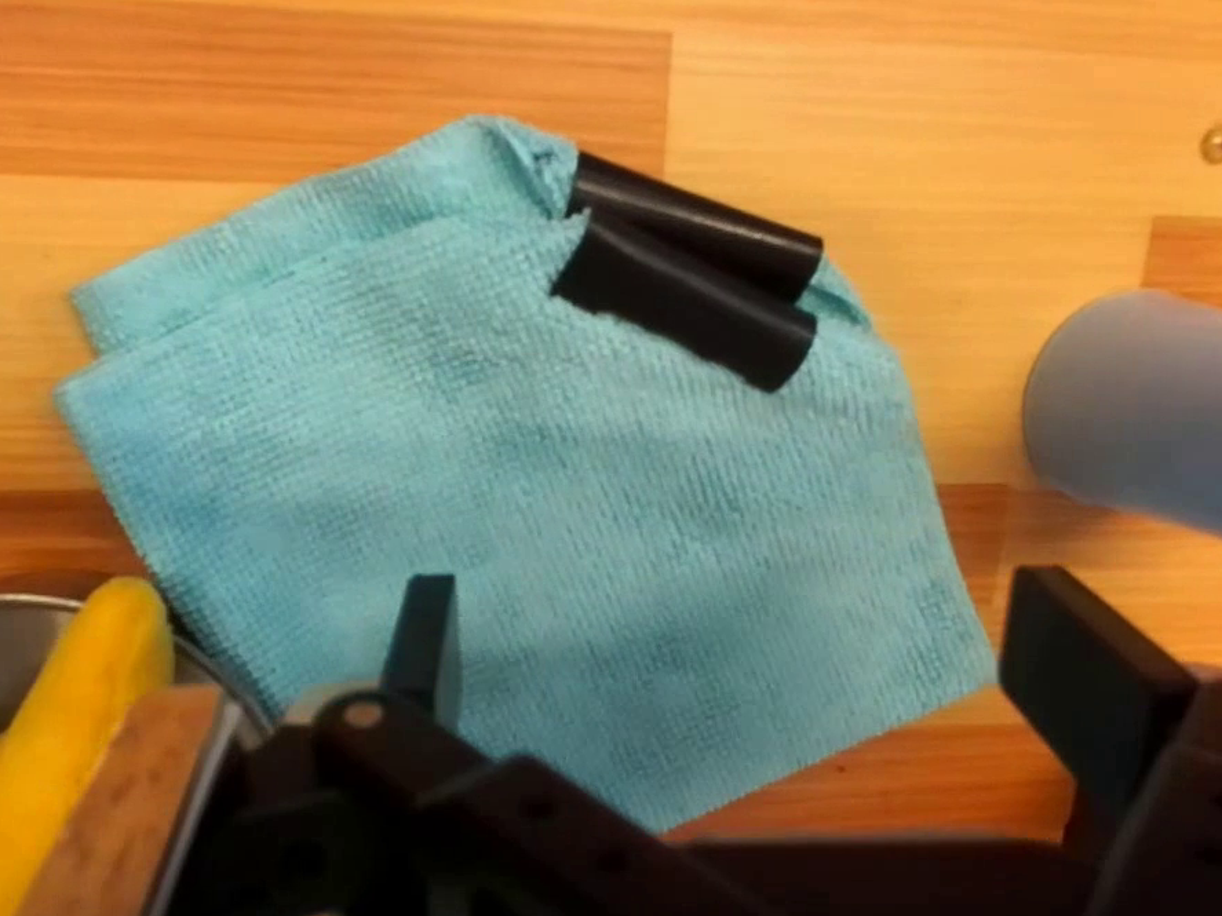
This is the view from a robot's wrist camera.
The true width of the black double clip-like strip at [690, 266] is 3cm.
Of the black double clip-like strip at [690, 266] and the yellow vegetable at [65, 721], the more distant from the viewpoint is the black double clip-like strip.
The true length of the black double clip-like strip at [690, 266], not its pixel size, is 5cm.
